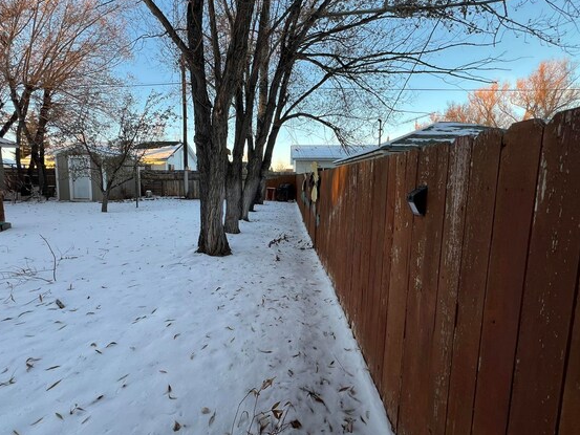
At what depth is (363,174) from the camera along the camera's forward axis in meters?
2.90

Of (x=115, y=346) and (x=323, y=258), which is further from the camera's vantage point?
(x=323, y=258)

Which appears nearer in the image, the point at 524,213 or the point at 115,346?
the point at 524,213

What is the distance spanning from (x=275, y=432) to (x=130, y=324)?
5.74 feet

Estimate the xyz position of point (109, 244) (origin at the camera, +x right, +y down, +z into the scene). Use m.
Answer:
(-3.54, 0.53, 5.93)

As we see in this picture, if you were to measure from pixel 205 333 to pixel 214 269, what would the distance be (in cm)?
178

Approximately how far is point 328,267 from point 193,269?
199 cm

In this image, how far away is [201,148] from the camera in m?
4.88

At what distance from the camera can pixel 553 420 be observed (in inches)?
31.1

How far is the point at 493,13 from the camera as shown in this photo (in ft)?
14.1

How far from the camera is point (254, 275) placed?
449 centimetres

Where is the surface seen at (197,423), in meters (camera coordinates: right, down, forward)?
(-0.55, 1.21, 1.85)

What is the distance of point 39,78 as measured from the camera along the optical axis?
1346 cm

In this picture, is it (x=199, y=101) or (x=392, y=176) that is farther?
(x=199, y=101)

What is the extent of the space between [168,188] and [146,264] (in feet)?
56.1

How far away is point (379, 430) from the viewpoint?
194cm

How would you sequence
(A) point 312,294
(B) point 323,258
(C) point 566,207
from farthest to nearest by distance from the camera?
(B) point 323,258
(A) point 312,294
(C) point 566,207

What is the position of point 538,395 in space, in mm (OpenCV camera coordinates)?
(632, 453, 833)

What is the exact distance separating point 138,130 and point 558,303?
1340cm

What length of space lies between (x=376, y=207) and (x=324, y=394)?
1.41 metres

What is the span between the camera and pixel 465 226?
1.20 meters

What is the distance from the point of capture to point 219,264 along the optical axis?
15.7 ft

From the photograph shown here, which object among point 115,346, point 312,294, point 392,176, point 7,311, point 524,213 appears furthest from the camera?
point 312,294
